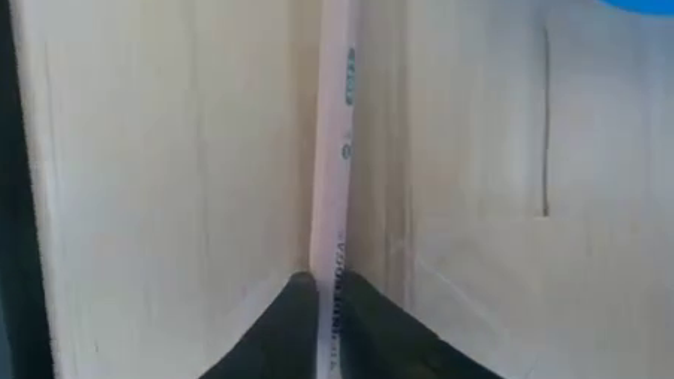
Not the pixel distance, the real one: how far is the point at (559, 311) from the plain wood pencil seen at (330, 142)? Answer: Best guess: 2.1 in.
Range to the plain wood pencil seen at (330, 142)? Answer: Close to 3.5 in.
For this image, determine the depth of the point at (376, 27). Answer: 3.4 in from the camera.
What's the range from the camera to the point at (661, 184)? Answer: Roughly 3.6 in from the viewpoint.
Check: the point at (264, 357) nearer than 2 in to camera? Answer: Nope
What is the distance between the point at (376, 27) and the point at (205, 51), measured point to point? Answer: Around 1.2 in, point to point.
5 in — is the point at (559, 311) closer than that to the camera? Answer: Yep
